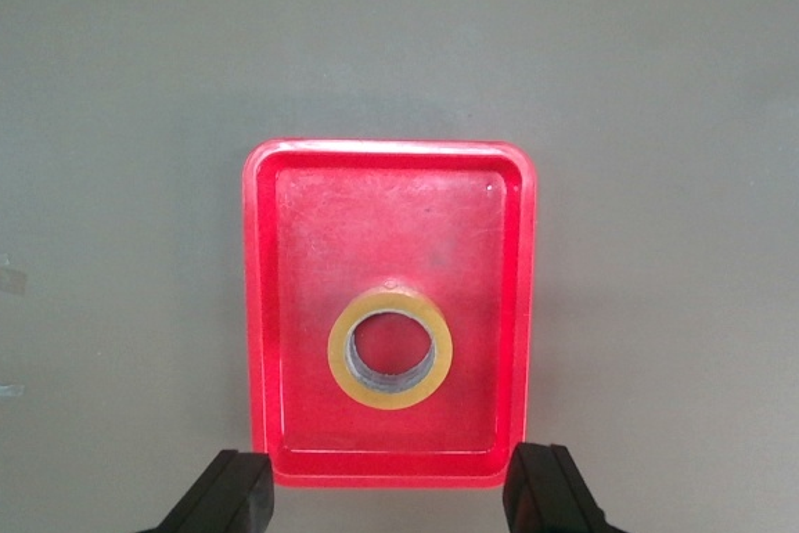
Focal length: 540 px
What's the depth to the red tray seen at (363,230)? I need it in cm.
51.5 centimeters.
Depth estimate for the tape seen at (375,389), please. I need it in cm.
49.6 centimeters.
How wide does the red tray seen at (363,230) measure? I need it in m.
0.264 meters.
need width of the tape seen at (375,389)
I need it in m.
0.111 meters.
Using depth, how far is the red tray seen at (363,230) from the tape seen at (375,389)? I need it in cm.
15.1 centimeters.
